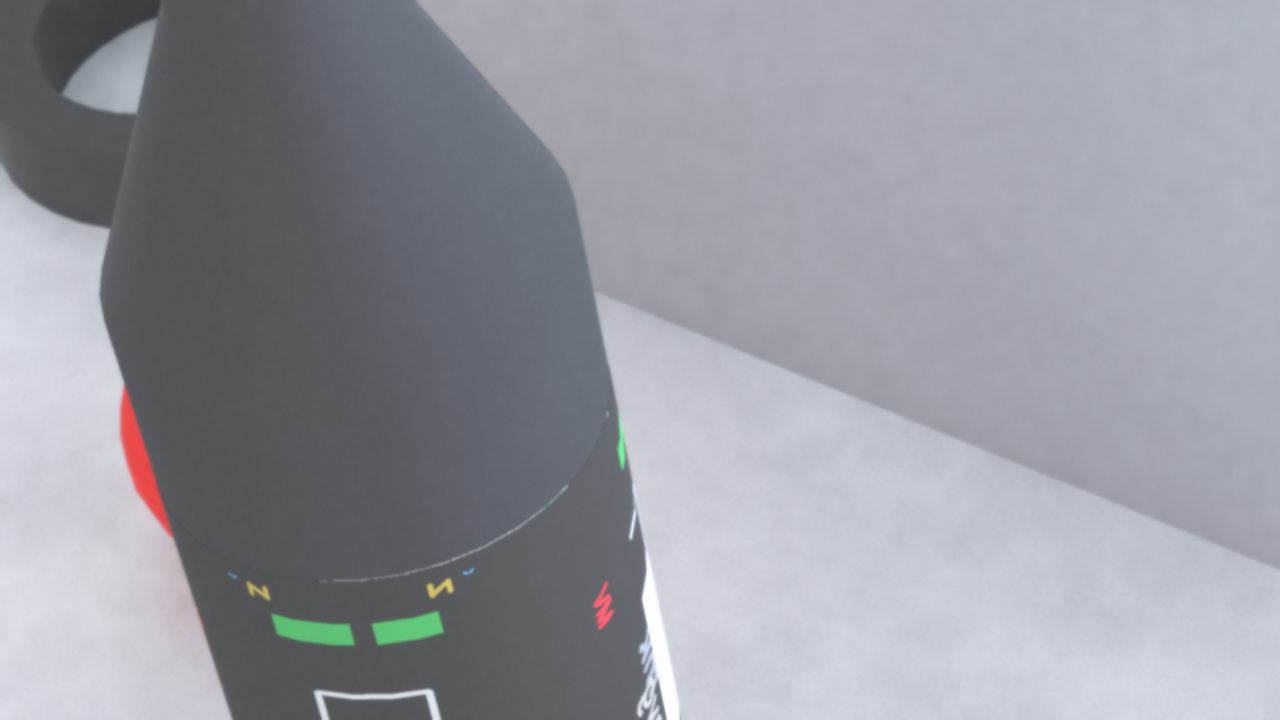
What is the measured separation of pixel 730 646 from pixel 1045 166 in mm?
121

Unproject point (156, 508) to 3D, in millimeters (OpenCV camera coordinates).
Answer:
(-101, 31, 770)

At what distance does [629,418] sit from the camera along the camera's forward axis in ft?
2.67

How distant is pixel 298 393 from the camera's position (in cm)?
54.8

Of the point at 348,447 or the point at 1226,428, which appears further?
the point at 1226,428

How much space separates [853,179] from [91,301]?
20.8 cm

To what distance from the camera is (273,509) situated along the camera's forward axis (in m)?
0.56

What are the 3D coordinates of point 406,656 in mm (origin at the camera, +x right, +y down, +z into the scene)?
(-37, 47, 584)

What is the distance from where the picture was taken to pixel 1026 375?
76.5 centimetres

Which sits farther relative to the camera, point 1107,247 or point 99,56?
point 99,56

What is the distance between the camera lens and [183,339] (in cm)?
55.3

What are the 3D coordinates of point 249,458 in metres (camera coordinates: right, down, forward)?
(-0.059, 0.015, 0.558)

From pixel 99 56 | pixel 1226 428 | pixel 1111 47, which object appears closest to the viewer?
pixel 1111 47

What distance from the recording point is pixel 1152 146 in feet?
2.29

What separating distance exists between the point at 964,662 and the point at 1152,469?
0.06 meters

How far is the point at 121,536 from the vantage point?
0.81 meters

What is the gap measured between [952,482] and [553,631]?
208 mm

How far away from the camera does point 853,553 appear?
2.536 ft

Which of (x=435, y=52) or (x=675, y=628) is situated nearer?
(x=435, y=52)

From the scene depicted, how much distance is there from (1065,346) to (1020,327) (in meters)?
0.01

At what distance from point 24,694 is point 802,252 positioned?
19.0cm

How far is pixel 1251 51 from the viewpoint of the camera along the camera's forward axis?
66.4 cm

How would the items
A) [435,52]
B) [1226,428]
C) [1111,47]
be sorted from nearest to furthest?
[435,52]
[1111,47]
[1226,428]
